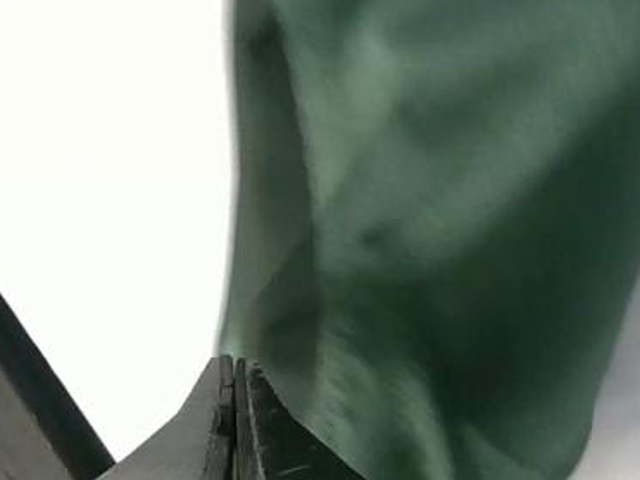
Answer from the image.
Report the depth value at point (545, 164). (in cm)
11.7 cm
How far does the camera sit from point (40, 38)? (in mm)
213 mm
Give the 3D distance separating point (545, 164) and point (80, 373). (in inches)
8.2 in
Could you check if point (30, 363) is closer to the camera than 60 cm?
yes
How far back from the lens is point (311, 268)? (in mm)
152 mm
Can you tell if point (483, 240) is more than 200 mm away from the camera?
no
